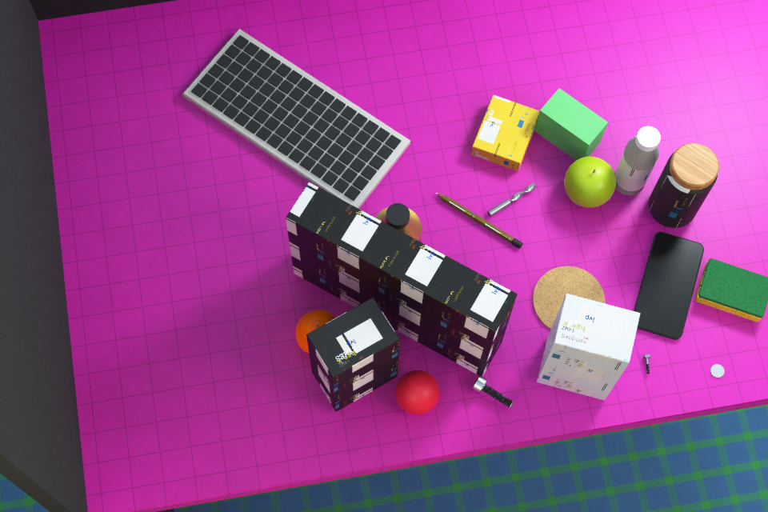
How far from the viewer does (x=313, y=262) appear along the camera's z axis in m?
1.699

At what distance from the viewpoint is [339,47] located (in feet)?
6.275

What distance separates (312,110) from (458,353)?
0.411 metres

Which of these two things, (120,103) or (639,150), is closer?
(639,150)

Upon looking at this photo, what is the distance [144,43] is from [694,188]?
2.620ft

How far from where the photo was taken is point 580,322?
5.198ft

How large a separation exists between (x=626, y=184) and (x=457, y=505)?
1.023m

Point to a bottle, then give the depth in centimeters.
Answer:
[638, 161], 174.0 centimeters

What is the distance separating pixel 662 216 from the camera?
5.883 feet

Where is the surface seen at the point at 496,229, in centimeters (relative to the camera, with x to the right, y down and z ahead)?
(15.2, -3.6, 180.7)

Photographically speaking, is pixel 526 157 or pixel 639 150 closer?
pixel 639 150

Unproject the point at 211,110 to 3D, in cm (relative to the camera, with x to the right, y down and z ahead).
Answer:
(-24.0, -20.2, 185.9)

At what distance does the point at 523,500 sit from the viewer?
8.629 ft

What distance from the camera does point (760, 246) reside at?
1.812m

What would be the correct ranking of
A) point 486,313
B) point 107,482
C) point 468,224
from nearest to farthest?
point 486,313
point 107,482
point 468,224

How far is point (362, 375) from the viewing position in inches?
64.35

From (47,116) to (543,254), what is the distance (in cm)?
71.6

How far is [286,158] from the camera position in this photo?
1835 mm

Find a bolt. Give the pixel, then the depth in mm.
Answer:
[488, 390], 1721 mm
